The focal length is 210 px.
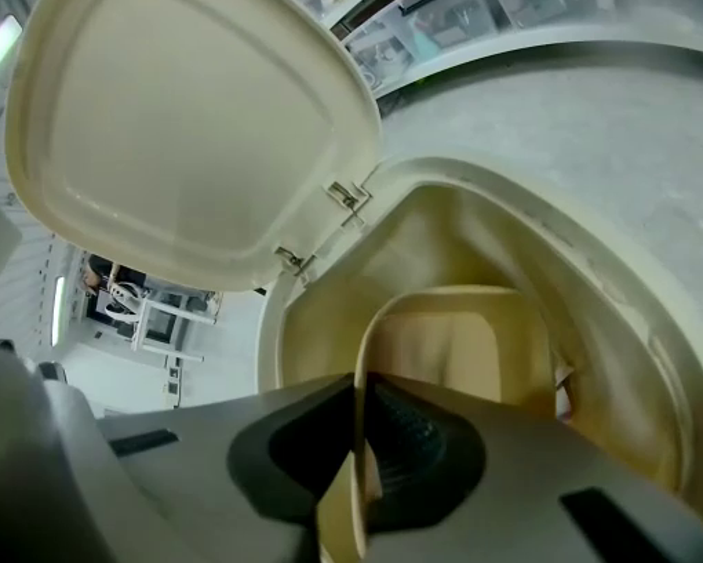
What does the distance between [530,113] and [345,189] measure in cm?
78.2

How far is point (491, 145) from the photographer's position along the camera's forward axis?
492mm

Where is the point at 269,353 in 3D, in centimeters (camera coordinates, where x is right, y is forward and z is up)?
(-6.8, 16.2, -6.0)

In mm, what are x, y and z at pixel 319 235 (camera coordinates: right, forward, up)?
(-24, 148, 33)

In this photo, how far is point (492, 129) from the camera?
498 mm

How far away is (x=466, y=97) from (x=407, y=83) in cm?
27.9

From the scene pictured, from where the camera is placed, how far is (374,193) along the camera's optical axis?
12.7 centimetres

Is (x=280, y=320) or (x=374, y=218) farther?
(x=280, y=320)

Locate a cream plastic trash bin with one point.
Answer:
[633,313]

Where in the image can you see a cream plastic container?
[456, 340]

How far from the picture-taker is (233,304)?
1.872 meters

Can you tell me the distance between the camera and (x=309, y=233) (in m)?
0.149

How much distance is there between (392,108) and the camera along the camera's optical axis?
3.227 ft

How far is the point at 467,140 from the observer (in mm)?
559

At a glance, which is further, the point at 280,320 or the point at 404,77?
the point at 404,77

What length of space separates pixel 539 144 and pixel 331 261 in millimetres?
687

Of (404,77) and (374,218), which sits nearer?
(374,218)

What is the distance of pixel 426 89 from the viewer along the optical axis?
81.4cm

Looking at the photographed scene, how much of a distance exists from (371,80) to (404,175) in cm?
108.5
